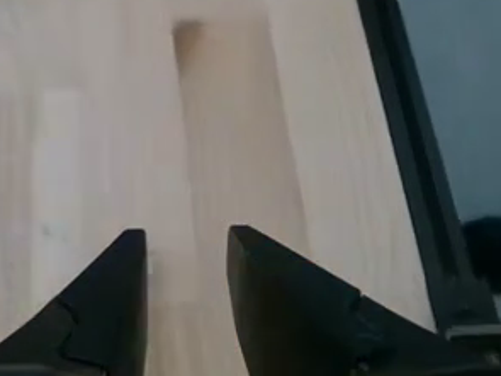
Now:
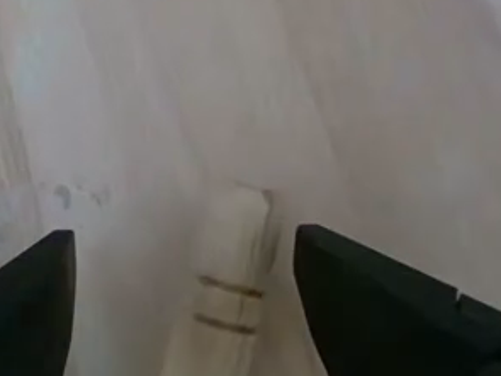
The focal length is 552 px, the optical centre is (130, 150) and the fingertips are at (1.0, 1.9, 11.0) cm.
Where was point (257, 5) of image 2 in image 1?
[174, 152]
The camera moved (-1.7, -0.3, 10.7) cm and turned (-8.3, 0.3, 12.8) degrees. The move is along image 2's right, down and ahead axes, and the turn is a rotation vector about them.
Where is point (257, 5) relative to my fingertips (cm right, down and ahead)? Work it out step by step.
Same point in image 1: (174, 152)
Lens distortion: small
Without the rotation = (174, 152) rotated by (8.3, -0.3, -12.8) degrees = (162, 63)
Parallax in x = 162 - 257 = -95 px
Pixels from centre = 162 - 130 = 32 px
Depth = (focal length × move right - pixels from centre × move ahead) / parallax = (552 × (-1.7) - 32 × 10.7) / (-95) = (-938.4 - 342.4) / (-95) = -1280.8 / (-95) = 13.5 cm
Right of the camera = (x - centre x) × depth / focal length = (257 - 130) × 13.5 / 552 = 3.1 cm
Down from the camera = (y - centre y) × depth / focal length = (5 - 150) × 13.5 / 552 = -3.5 cm
Offset = (right, down, depth) - fingertips = (3.1, -3.5, 13.5) - (1.0, 1.9, 11.0) = (2.1, -5.4, 2.5) cm
Between the fingers? no
